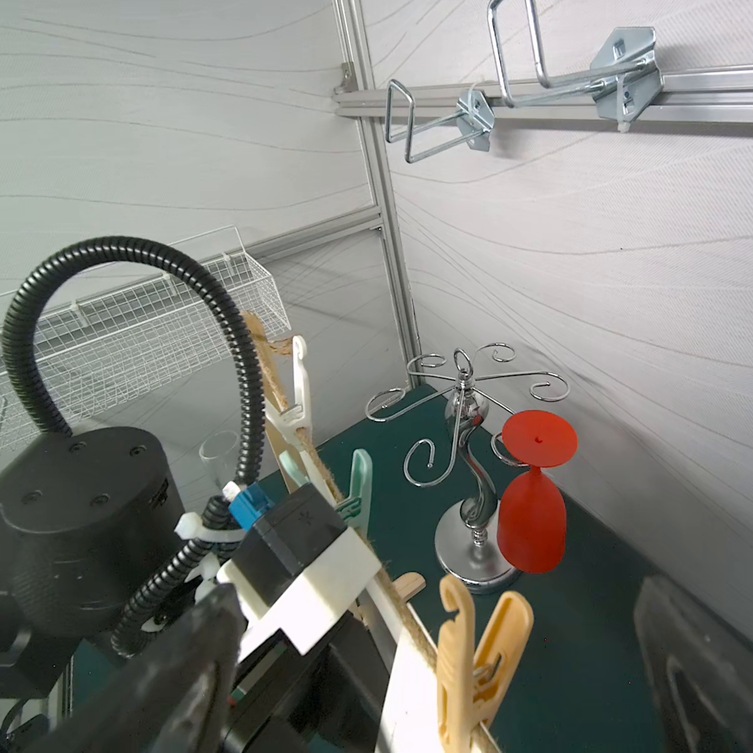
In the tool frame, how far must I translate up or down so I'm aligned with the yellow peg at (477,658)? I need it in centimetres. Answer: 6.7 down
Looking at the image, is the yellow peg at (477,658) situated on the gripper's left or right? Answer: right
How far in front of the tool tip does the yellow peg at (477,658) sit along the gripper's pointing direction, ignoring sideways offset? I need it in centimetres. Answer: 3.0
